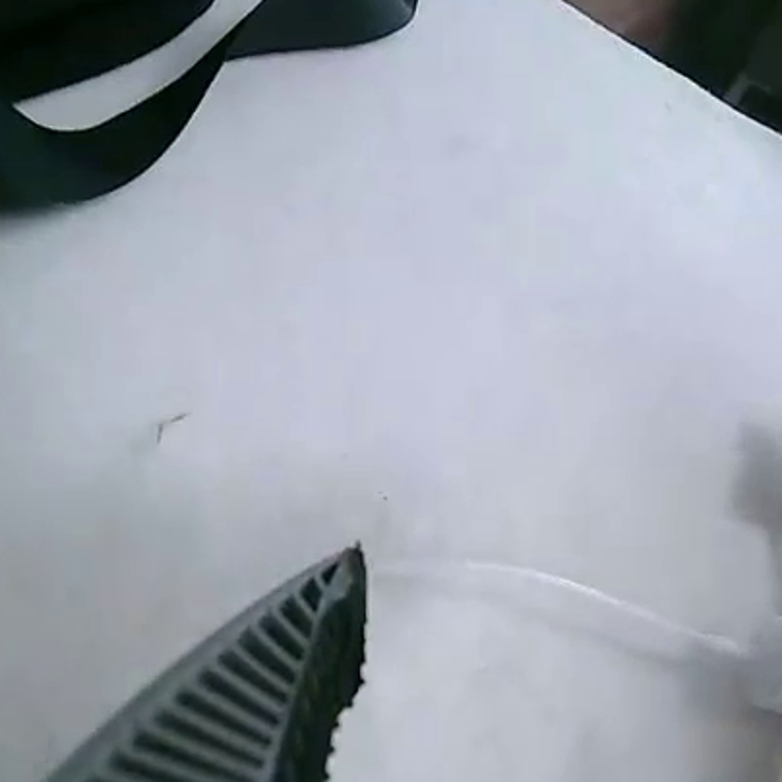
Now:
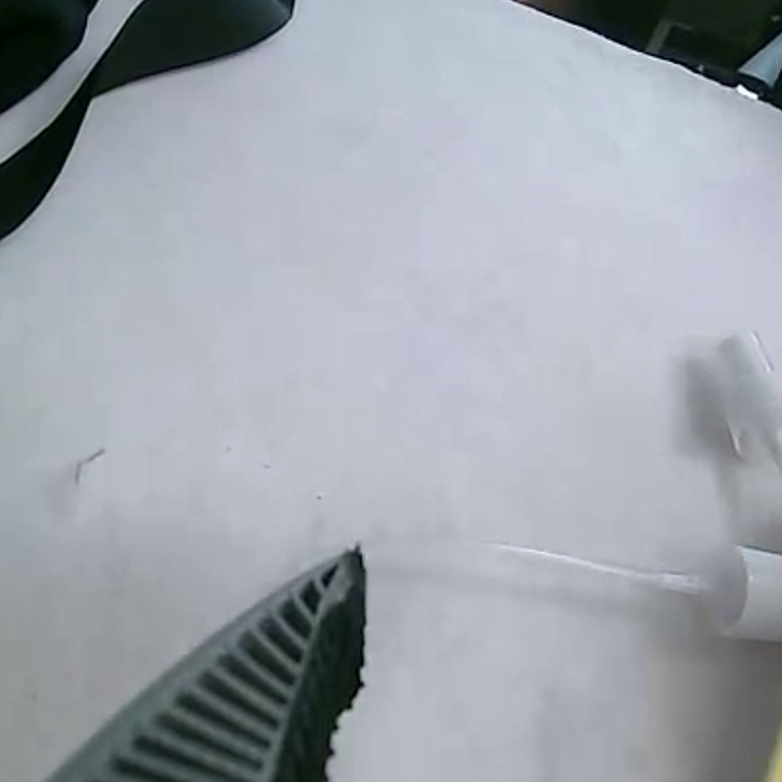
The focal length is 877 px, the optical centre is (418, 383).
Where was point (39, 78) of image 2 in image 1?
[169, 34]
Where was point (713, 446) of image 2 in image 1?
[768, 516]
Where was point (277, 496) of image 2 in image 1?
[346, 489]
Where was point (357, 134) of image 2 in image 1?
[464, 146]
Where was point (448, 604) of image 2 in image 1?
[496, 626]
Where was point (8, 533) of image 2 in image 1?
[86, 479]
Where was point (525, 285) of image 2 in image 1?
[607, 324]
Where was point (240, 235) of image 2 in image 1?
[341, 225]
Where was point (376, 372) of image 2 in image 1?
[454, 384]
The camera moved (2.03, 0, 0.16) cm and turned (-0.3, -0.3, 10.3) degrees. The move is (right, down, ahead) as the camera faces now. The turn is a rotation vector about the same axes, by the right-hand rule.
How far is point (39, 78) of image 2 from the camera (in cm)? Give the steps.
Same point in image 1: (169, 34)
Lens distortion: small
Without the rotation = (169, 34) rotated by (0.3, 0.3, -10.3) degrees = (115, 79)
Shift in x = 115 - 39 = 76 px
Pixels from centre = 115 - 418 = -303 px
Depth = (focal length * move right - pixels from centre * move ahead) / shift = (877 * 2.03 - (-303) * 0.16) / 76 = (1780.31 - (-48.48)) / 76 = 1828.79 / 76 = 24.1 cm
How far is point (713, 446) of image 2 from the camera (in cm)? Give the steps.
Same point in image 1: (768, 516)
Lens distortion: small
Without the rotation = (768, 516) rotated by (0.3, 0.3, -10.3) degrees = (791, 446)
Shift in x = 791 - 713 = 78 px
Pixels from centre = 791 - 418 = 373 px
Depth = (focal length * move right - pixels from centre * move ahead) / shift = (877 * 2.03 - 373 * 0.16) / 78 = (1780.31 - 59.68) / 78 = 1720.63 / 78 = 22.1 cm
